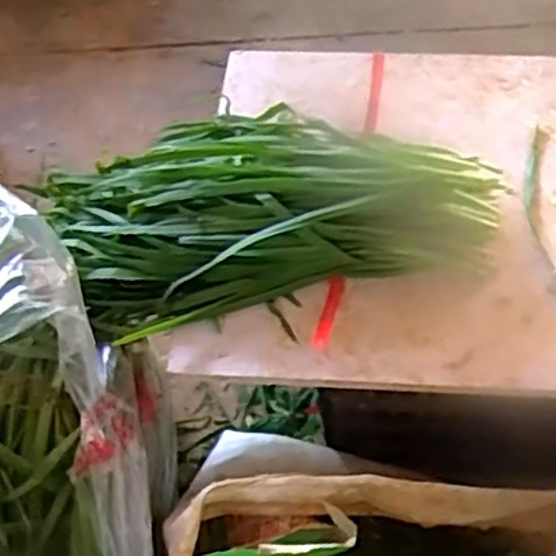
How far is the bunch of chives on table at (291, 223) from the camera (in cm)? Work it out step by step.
Edges: (96, 335), (501, 174)
Actual span ~ 39.4 cm
Span in the image = sqrt((501 - 96)**2 + (335 - 174)**2) = 436 px
Focal length ~ 790 px
Distance from the camera = focal length * actual span / span in the image = 790 * 39.4 / 436 = 71.4 cm
